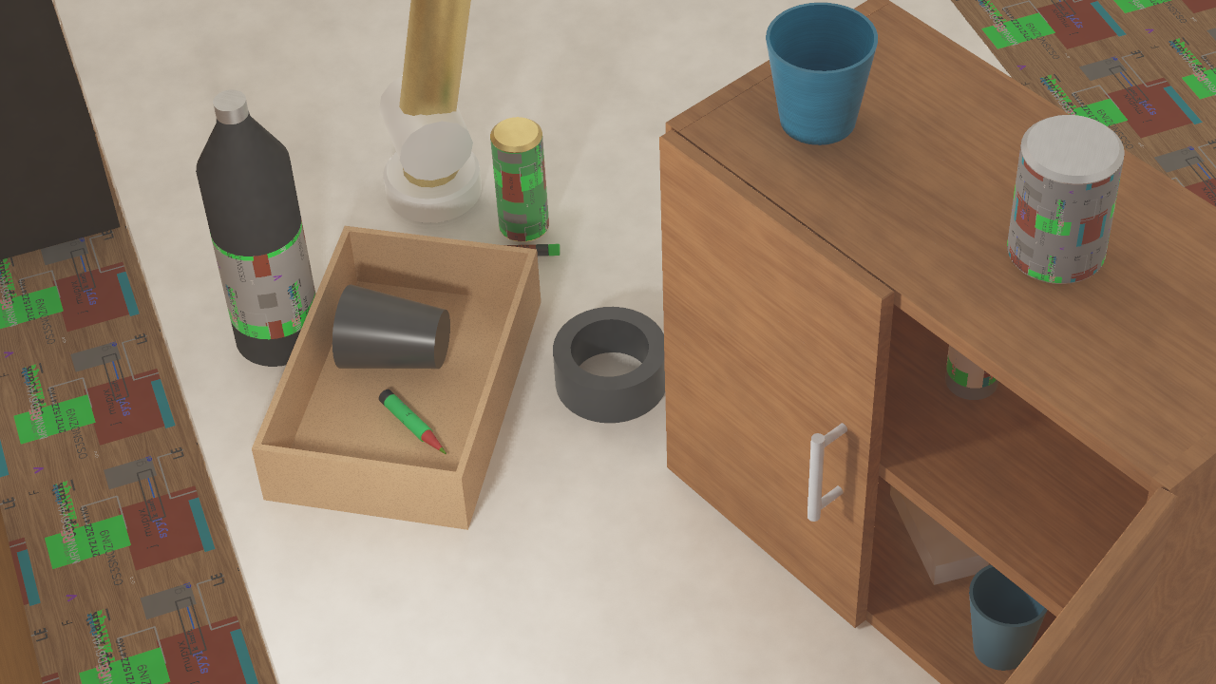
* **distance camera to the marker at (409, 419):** 2.11 meters.
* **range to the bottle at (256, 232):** 2.06 meters.
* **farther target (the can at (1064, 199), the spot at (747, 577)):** The spot at (747, 577).
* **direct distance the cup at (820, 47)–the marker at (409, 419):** 0.59 meters.
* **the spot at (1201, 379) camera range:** 1.58 meters.
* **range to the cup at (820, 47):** 1.77 meters.
